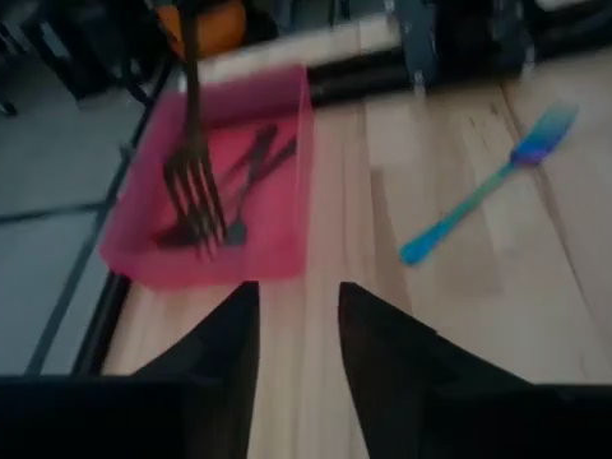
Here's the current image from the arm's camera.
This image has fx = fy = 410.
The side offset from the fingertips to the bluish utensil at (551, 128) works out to 24.5 centimeters right.
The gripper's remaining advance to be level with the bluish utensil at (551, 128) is 28.9 centimeters.
